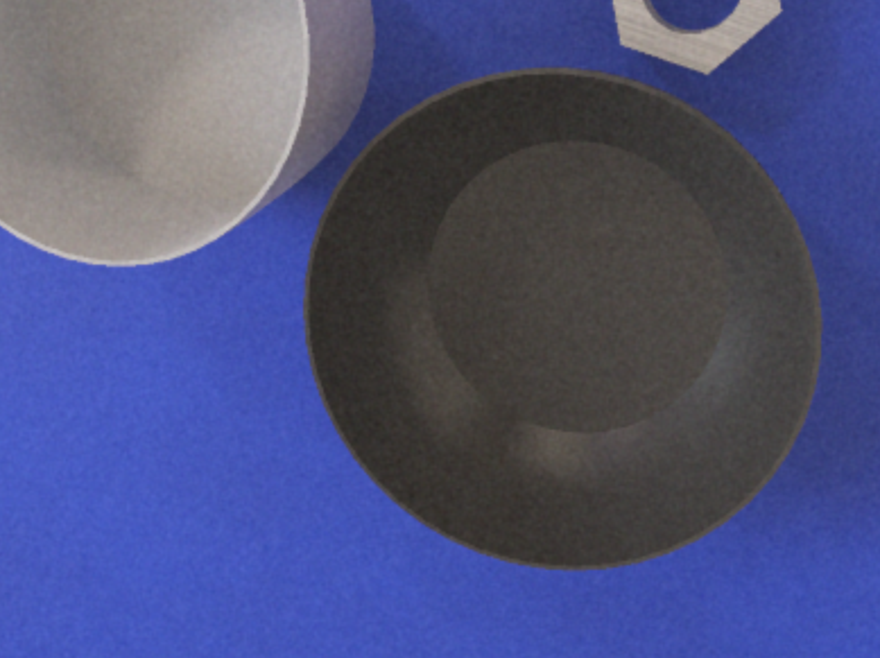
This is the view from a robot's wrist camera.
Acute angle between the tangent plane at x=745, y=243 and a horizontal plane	45°
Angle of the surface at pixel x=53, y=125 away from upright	6°
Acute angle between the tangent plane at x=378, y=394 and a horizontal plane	63°
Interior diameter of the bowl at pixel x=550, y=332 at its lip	12 centimeters
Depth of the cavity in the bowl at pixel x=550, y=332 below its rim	4 centimeters
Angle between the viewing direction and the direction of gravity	22°
